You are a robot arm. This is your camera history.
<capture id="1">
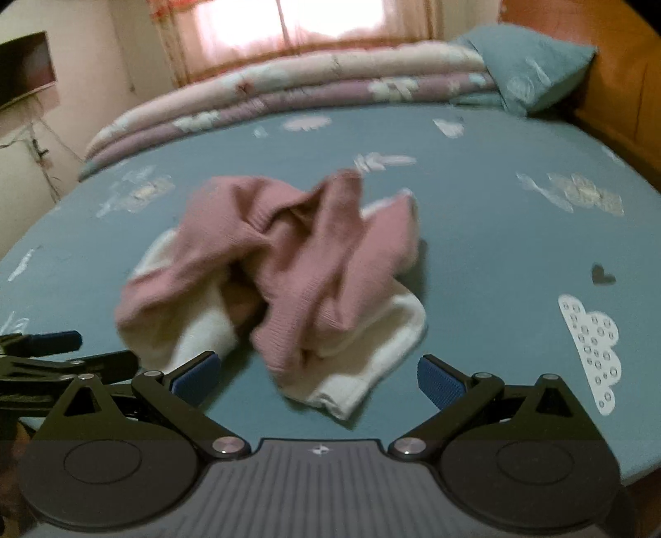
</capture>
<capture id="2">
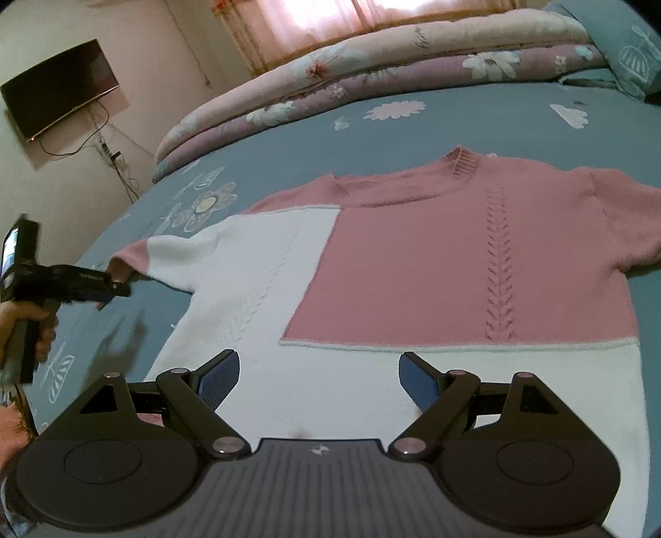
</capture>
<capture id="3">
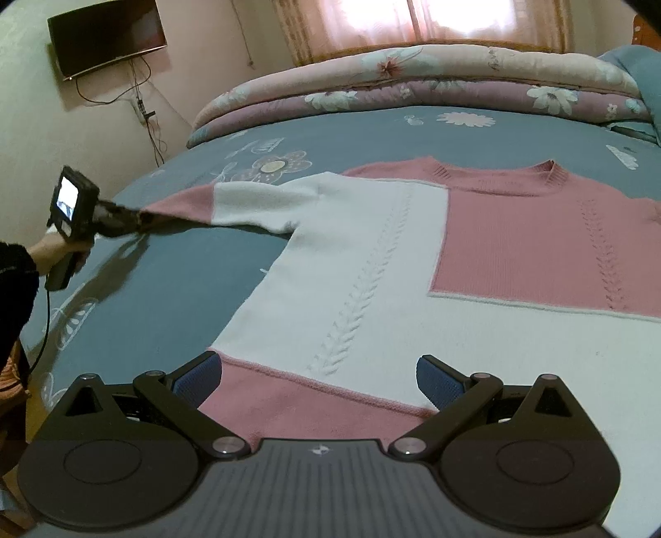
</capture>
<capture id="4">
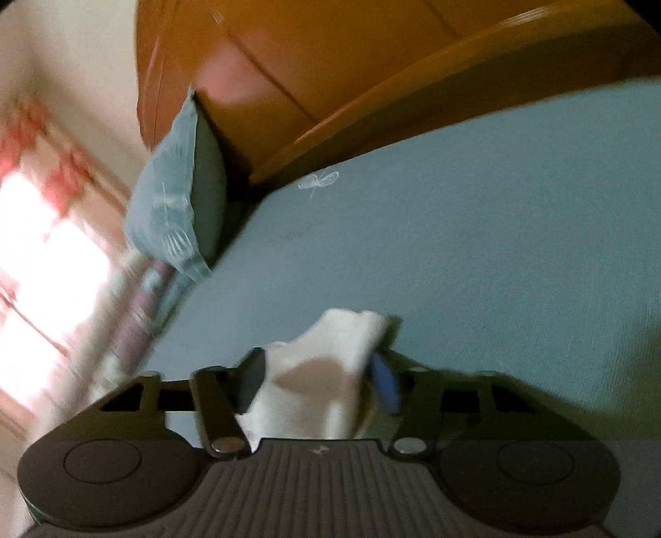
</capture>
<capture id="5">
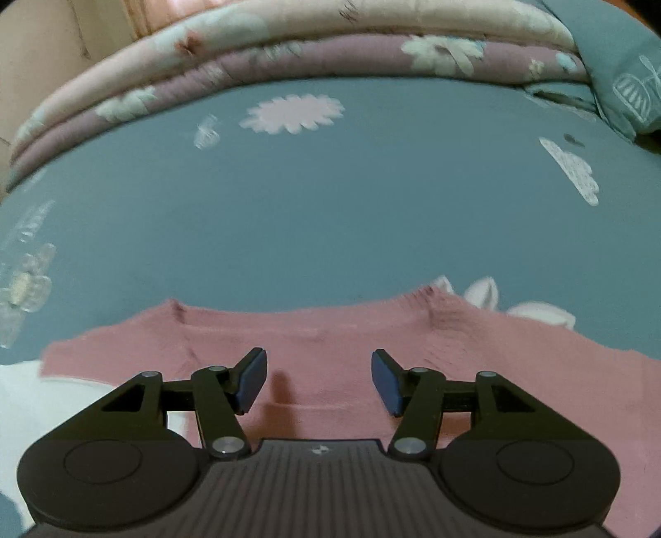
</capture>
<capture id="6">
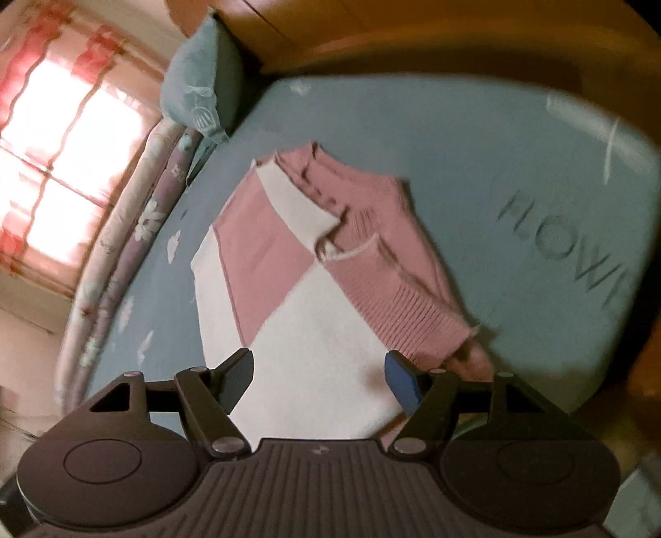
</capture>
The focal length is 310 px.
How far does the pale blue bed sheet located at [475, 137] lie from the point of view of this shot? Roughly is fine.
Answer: 21 cm.
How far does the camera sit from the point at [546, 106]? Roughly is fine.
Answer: 17 cm.
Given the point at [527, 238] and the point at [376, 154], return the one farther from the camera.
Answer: The point at [376, 154].
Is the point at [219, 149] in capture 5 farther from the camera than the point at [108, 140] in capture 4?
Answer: No.
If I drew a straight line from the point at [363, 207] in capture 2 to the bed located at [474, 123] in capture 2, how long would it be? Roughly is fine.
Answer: 30 cm.
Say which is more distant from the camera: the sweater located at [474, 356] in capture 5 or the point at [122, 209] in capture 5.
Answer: The point at [122, 209] in capture 5.
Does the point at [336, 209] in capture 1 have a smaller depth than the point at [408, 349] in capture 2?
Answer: No.
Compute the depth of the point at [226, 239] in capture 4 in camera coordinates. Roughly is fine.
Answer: 67 cm.
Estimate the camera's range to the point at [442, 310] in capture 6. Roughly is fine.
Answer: 17 cm.
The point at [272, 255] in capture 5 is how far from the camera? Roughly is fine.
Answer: 24 cm.
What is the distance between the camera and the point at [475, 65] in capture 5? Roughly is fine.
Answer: 43 cm.
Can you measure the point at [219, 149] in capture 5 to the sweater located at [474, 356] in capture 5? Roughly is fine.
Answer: 37 cm.
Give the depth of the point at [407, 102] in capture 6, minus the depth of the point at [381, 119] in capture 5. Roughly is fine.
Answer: -6 cm.
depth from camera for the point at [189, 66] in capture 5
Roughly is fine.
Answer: 50 cm.
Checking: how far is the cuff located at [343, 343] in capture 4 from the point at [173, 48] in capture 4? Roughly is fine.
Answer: 67 cm.
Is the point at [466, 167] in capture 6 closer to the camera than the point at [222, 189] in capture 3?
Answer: Yes.
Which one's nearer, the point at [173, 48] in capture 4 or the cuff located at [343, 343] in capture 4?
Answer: The cuff located at [343, 343] in capture 4.
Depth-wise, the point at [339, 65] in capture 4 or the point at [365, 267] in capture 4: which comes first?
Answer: The point at [365, 267] in capture 4.
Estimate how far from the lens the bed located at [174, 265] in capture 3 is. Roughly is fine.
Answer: 37 cm.
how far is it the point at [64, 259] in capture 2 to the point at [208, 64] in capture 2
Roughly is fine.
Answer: 191 cm.
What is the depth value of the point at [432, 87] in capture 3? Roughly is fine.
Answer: 73 cm.
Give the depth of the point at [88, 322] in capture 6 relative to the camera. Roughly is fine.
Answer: 102 cm.
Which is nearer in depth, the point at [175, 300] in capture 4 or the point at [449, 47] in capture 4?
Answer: The point at [449, 47] in capture 4.
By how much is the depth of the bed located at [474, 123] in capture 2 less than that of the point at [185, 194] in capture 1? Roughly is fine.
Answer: 13 cm.
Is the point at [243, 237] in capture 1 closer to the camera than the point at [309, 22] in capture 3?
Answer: Yes.
